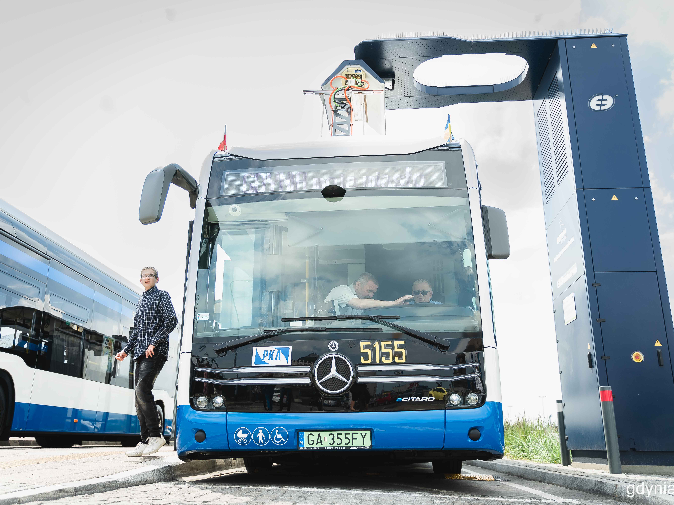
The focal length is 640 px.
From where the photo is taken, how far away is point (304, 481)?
5571 millimetres

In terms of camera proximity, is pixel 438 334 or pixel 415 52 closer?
pixel 438 334

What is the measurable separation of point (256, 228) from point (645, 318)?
517cm

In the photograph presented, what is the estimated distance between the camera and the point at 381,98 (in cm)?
1152

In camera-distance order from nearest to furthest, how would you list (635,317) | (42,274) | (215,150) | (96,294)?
1. (215,150)
2. (635,317)
3. (42,274)
4. (96,294)

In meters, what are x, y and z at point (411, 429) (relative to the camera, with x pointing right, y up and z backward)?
(0.56, -1.33, -4.79)

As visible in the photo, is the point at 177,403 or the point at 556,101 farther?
the point at 556,101

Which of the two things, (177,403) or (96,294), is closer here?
(177,403)

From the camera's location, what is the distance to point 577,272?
8514 millimetres

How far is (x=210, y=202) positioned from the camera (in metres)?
5.72

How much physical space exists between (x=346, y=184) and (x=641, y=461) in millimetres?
4882

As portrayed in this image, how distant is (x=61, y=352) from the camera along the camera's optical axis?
9.96 meters

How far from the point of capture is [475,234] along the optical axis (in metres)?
5.49

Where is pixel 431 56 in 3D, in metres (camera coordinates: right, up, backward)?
(1.59, 3.31, -10.78)

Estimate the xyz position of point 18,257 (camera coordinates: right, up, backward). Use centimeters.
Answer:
(-449, -8, -892)

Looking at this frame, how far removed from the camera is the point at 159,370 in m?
6.36

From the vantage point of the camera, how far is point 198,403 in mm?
4978

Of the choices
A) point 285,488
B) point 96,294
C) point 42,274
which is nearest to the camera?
point 285,488

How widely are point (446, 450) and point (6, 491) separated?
299 cm

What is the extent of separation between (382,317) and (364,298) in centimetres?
27

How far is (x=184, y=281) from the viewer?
550 cm

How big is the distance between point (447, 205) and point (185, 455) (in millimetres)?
3032

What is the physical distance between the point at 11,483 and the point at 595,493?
14.8ft
